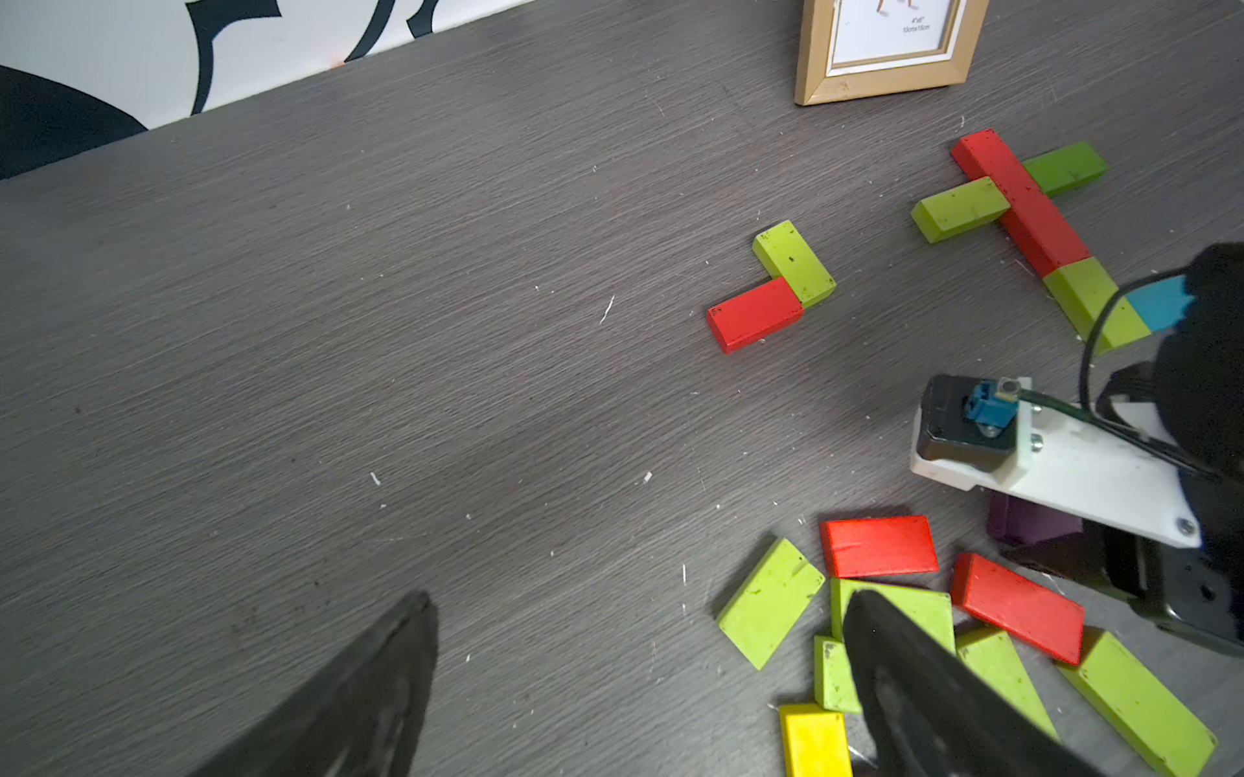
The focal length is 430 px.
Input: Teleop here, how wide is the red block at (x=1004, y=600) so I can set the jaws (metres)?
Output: It's about 0.029 metres across.
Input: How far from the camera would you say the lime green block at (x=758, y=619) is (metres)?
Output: It's about 0.235 metres away.
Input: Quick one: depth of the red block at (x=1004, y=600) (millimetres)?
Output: Estimated at 235 millimetres.
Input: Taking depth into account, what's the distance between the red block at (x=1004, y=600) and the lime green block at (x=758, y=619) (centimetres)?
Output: My estimate is 13.4 centimetres.
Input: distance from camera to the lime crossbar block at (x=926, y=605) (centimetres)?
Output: Depth: 23.5 centimetres.
